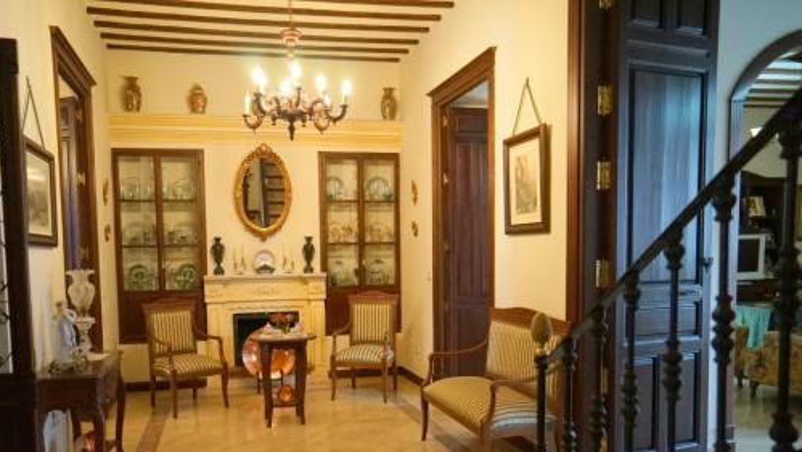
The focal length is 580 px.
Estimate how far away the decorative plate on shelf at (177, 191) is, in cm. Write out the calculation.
Edges: (163, 190), (194, 190)
Real size ~ 33.2 cm
Apparent size = 194 - 163 = 31 px
Depth = focal length * real size / apparent size = 580 * 33.2 / 31 = 621.2 cm
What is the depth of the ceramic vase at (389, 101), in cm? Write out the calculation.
Edges: (389, 86), (389, 120)
Real size ~ 37.0 cm
Apparent size = 120 - 86 = 34 px
Depth = focal length * real size / apparent size = 580 * 37.0 / 34 = 631.2 cm
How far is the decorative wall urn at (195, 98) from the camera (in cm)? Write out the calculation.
Edges: (197, 83), (197, 114)
Real size ~ 31.1 cm
Apparent size = 114 - 83 = 31 px
Depth = focal length * real size / apparent size = 580 * 31.1 / 31 = 581.9 cm
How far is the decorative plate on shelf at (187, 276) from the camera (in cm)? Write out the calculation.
Edges: (171, 277), (200, 277)
Real size ~ 30.5 cm
Apparent size = 200 - 171 = 29 px
Depth = focal length * real size / apparent size = 580 * 30.5 / 29 = 610.0 cm
